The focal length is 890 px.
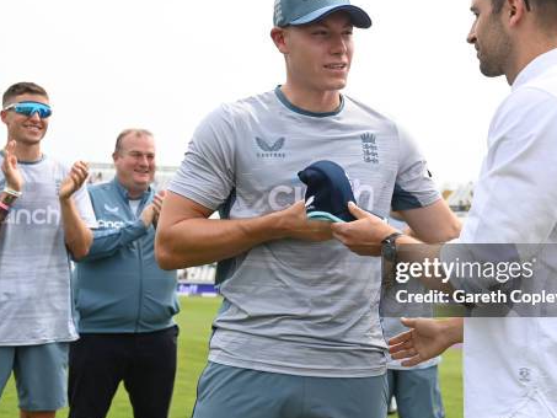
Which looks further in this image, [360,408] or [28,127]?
[28,127]

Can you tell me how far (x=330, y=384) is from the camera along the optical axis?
9.87ft

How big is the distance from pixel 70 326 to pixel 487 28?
4.02 meters

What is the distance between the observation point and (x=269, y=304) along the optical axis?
3.04m

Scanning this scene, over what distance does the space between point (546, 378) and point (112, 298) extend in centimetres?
424

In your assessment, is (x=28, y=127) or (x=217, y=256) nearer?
(x=217, y=256)

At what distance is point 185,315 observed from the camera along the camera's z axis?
912 inches

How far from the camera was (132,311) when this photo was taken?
240 inches

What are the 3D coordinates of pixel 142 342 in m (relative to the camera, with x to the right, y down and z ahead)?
(-0.93, 0.91, 6.13)

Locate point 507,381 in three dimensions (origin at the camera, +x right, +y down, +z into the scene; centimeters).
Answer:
(60, 46, 234)

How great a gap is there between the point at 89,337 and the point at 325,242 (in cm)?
347

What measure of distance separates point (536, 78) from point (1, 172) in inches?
166

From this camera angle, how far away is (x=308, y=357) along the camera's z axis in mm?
3004

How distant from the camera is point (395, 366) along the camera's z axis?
589 cm

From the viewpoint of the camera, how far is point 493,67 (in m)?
2.58

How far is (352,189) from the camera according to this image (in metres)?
3.04

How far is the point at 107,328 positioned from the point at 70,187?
1.03m

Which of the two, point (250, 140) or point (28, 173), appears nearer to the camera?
point (250, 140)

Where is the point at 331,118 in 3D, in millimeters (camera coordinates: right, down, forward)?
(191, -327, 3203)

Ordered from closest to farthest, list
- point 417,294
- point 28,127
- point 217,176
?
point 417,294, point 217,176, point 28,127

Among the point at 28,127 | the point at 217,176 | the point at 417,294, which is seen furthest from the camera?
the point at 28,127

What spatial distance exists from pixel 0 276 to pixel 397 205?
10.5 feet

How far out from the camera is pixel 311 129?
3.15 m
